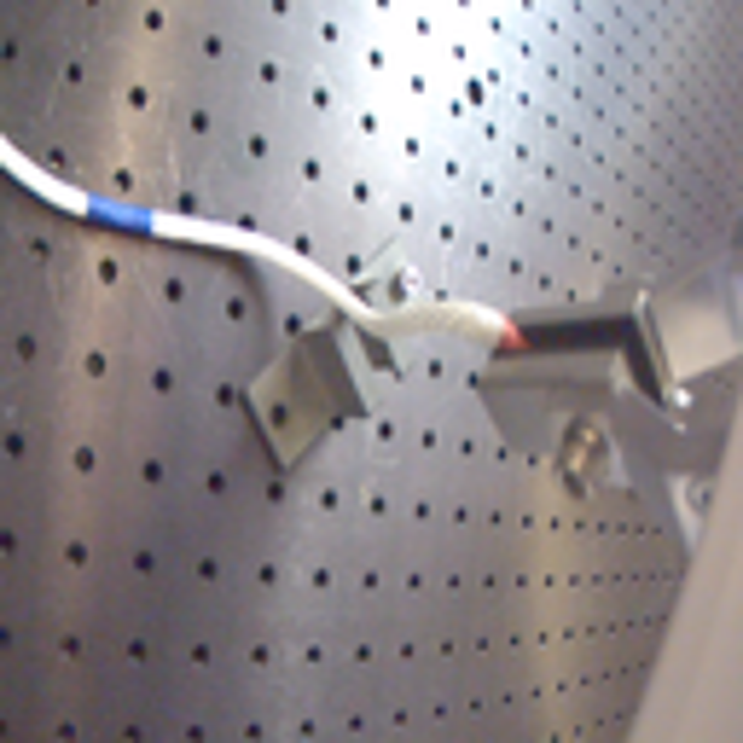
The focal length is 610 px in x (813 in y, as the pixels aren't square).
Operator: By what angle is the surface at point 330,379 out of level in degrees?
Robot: About 89 deg.
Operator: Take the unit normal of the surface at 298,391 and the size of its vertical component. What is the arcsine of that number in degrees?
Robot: About 90 deg.
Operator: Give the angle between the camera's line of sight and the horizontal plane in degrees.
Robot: About 55 deg.
